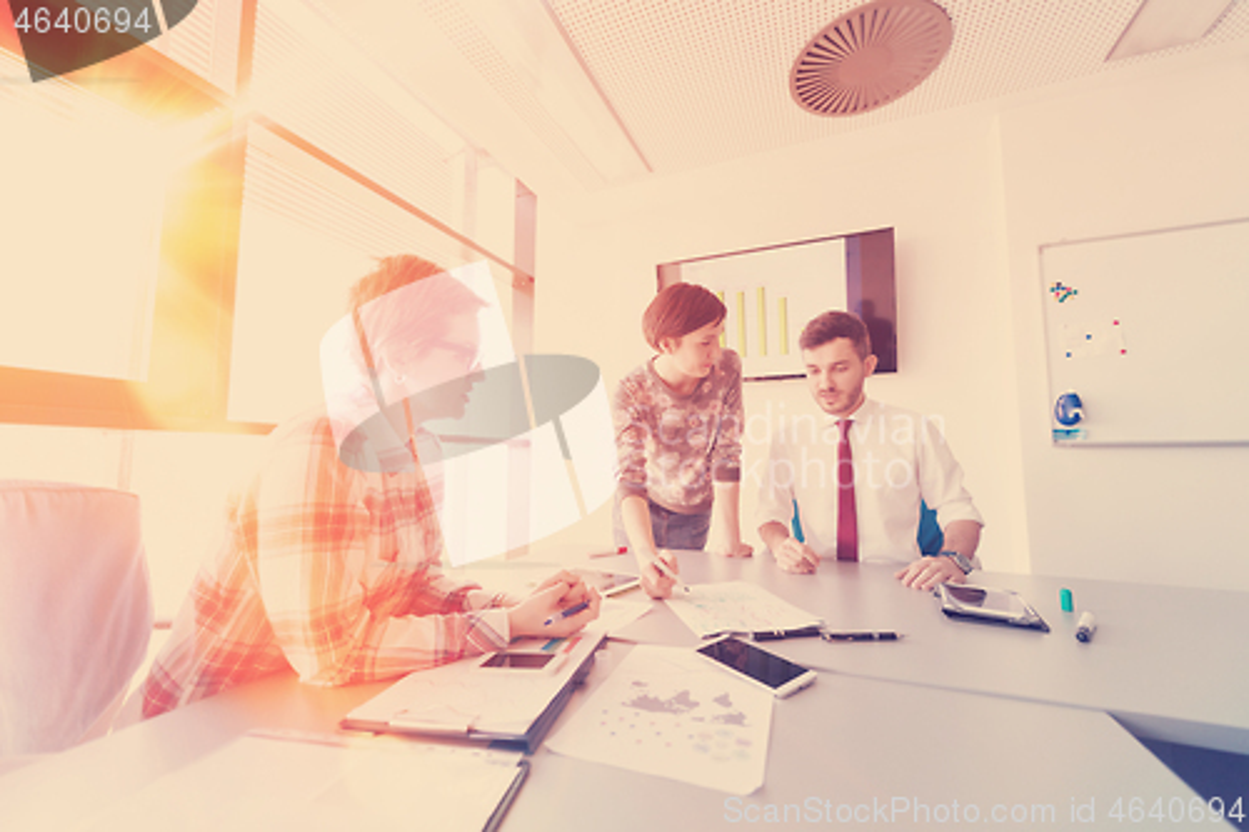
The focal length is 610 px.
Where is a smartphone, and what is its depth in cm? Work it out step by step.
Position in the image: (758, 665)
Edges: (703, 645), (810, 683)
Size in pixels = √((810 - 703)² + (683 - 645)²) = 114 px
Real size ≈ 14.2 cm
Depth = focal length · real size / size in pixels = 610 · 14.2 / 114 = 76.0 cm
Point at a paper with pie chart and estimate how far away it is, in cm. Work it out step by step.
Position in the image: (673, 723)
Edges: (578, 710), (768, 735)
Size in pixels = √((768 - 578)² + (735 - 710)²) = 192 px
Real size ≈ 20.1 cm
Depth = focal length · real size / size in pixels = 610 · 20.1 / 192 = 63.9 cm
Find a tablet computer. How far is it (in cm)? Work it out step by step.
Position in the image: (990, 605)
Edges: (937, 593), (1047, 625)
Size in pixels = √((1047 - 937)² + (625 - 593)²) = 115 px
Real size ≈ 18.2 cm
Depth = focal length · real size / size in pixels = 610 · 18.2 / 115 = 96.5 cm
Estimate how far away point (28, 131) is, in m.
1.339
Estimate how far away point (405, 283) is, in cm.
97.7
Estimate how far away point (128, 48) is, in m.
1.374
